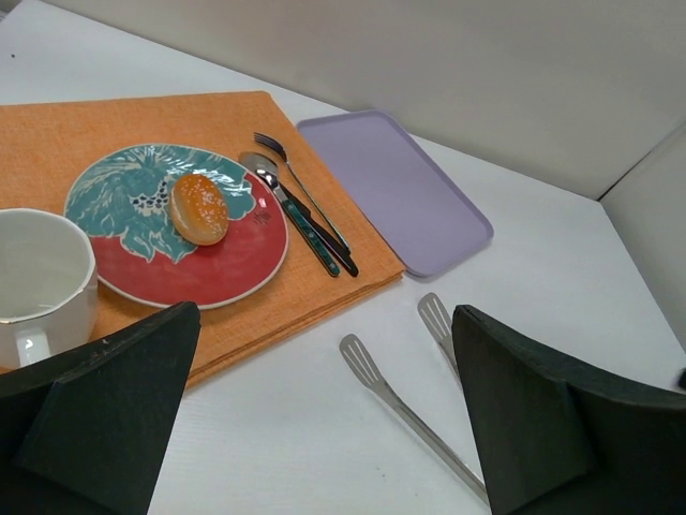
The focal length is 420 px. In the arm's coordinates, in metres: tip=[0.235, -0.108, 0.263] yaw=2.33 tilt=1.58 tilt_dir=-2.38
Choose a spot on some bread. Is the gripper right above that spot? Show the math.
Bread: at (199, 208)
Going straight down, the gripper lands at: (209, 474)
Gap right in the picture ≈ -0.062 m
Gap up in the picture ≈ 0.217 m
Picture right, in the arm's axes = (cos(yaw), sin(yaw)) = (cos(2.33), sin(2.33)) = (-0.688, 0.725)
Picture up, in the arm's axes = (-sin(yaw), cos(yaw)) = (-0.725, -0.688)
Move = gap right · picture right + gap up · picture up = -0.062 · (-0.688, 0.725) + 0.217 · (-0.725, -0.688) = (-0.115, -0.194) m
Target = tip + move = (0.235, -0.108) + (-0.115, -0.194) = (0.120, -0.302) m
Length of the move = √((-0.115)² + (-0.194)²) = 0.226 m
Lined up (within 0.02 m)? 0.226 ≥ 0.02, so no
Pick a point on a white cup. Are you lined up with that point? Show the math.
White cup: at (38, 279)
Going straight down, the gripper lands at: (209, 474)
Gap right in the picture ≈ -0.156 m
Gap up in the picture ≈ 0.105 m
Picture right, in the arm's axes = (cos(yaw), sin(yaw)) = (cos(2.33), sin(2.33)) = (-0.688, 0.725)
Picture up, in the arm's axes = (-sin(yaw), cos(yaw)) = (-0.725, -0.688)
Move = gap right · picture right + gap up · picture up = -0.156 · (-0.688, 0.725) + 0.105 · (-0.725, -0.688) = (0.031, -0.185) m
Target = tip + move = (0.235, -0.108) + (0.031, -0.185) = (0.266, -0.293) m
Length of the move = √(0.031² + (-0.185)²) = 0.188 m
Lined up (within 0.02 m)? 0.188 ≥ 0.02, so no
